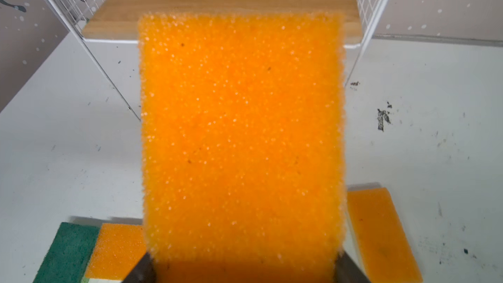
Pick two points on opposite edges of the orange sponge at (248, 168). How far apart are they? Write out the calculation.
Actual size ≈ 6.7 cm
Edges: (142, 170), (345, 167)
Size in pixels = √((345 − 142)² + (170 − 167)²) = 203 px
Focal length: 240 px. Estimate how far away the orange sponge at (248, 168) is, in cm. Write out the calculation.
Depth = focal length × actual size / size in pixels = 240 × 6.7 / 203 = 7.9 cm
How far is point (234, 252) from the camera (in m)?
0.08
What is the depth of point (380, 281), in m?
0.31
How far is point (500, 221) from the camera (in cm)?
34.8
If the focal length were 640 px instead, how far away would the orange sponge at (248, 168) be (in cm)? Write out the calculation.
Depth = focal length × actual size / size in pixels = 640 × 6.7 / 203 = 21.1 cm
